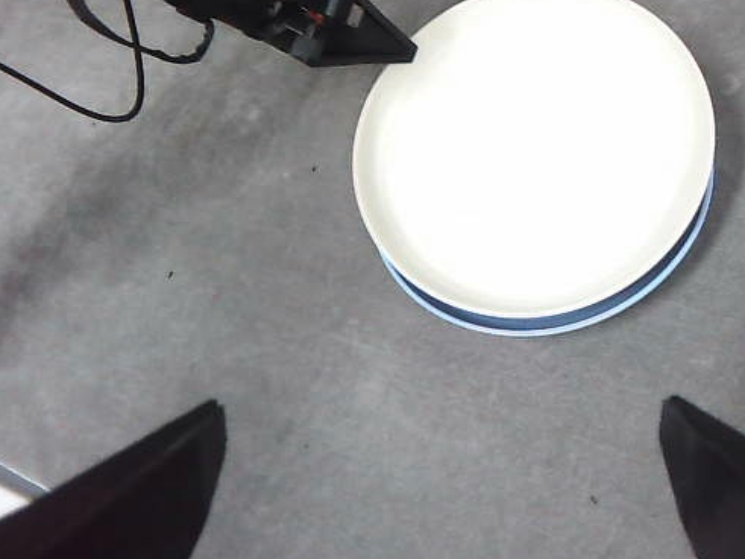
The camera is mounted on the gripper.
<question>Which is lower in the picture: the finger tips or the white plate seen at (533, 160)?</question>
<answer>the finger tips</answer>
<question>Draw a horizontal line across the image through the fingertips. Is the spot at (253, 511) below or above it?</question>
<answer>below</answer>
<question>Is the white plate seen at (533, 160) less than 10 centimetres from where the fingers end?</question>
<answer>no</answer>
